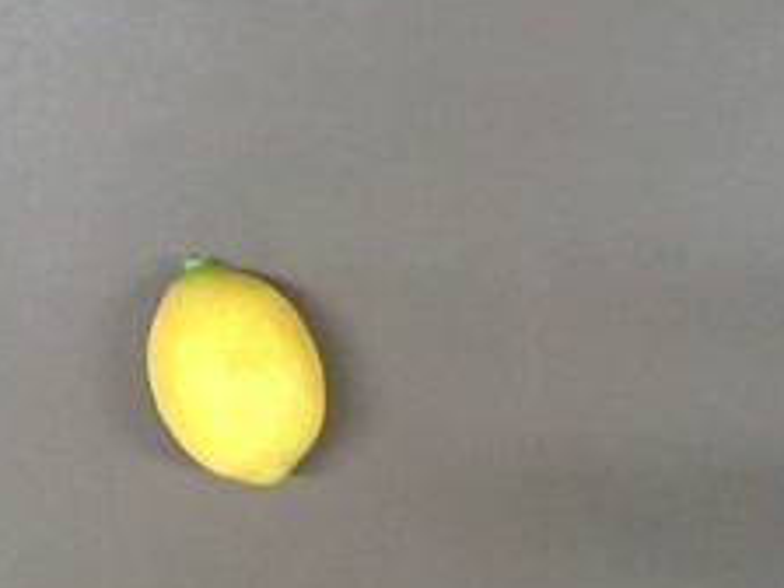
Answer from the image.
Does the lemon measure over 3.2 centimetres across? (Y/N) Y
Which way, right or left, should the lemon be shifted to be centred horizontally in the image? right
